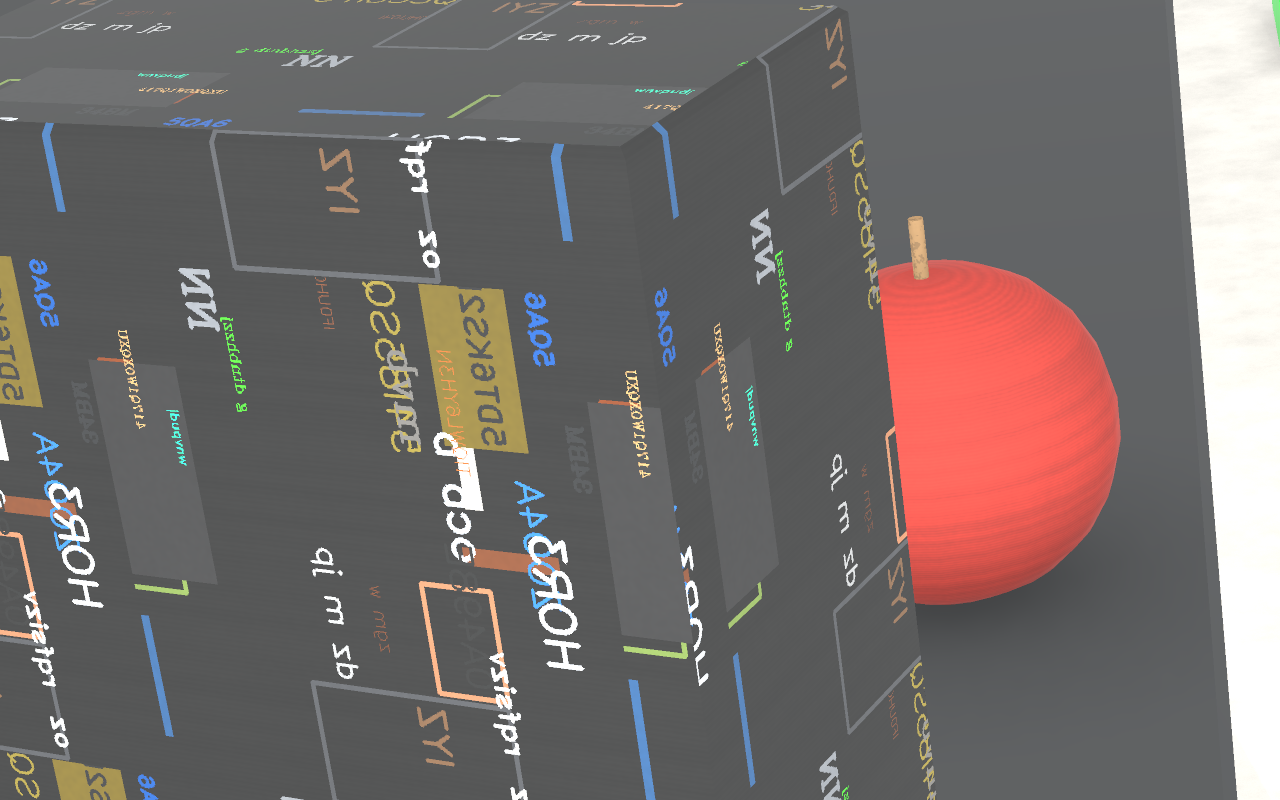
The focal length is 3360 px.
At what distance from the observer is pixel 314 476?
283 millimetres

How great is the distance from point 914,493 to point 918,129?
287 mm

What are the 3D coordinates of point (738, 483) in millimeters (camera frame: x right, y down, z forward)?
(8, 7, 275)

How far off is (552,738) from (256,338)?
0.137 ft

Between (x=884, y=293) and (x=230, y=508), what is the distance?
0.883 ft

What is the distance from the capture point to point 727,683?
275mm

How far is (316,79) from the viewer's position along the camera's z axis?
28.5 centimetres

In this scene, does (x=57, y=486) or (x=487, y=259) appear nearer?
(x=487, y=259)

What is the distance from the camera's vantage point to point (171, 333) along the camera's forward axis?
28.5cm

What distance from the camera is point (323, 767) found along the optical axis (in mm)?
296

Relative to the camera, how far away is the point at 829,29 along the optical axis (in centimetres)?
28.3

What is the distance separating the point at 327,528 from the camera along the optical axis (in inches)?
11.20

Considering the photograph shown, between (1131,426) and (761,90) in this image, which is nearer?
(761,90)

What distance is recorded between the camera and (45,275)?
0.949ft

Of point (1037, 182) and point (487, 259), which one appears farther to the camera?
point (1037, 182)

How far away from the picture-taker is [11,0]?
0.39 metres

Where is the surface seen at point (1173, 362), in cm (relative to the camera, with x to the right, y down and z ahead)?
(10.3, -0.7, 64.8)

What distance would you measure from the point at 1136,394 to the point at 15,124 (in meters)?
0.38

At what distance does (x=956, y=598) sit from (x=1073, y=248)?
0.18 metres

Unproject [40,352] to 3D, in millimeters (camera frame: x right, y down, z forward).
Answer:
(-52, -4, 293)

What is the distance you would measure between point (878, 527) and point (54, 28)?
9.0 cm

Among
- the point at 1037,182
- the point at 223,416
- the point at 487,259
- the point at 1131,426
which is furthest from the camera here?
the point at 1037,182

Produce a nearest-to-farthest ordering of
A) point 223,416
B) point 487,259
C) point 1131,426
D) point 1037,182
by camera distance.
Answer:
point 487,259, point 223,416, point 1131,426, point 1037,182
